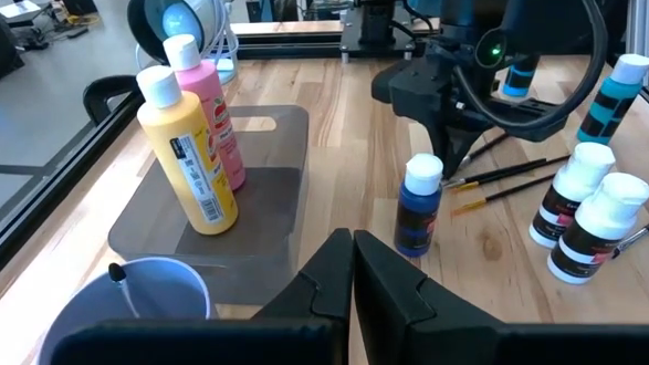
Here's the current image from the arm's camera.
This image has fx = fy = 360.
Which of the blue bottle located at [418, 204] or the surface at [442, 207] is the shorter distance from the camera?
blue bottle located at [418, 204]
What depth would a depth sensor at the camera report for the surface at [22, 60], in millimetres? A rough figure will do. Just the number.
3232
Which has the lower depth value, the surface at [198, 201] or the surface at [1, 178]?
surface at [198, 201]
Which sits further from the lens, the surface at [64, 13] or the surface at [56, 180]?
surface at [64, 13]
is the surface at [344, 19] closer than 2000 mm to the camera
Yes.
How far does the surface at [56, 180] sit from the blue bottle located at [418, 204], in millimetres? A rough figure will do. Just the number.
422
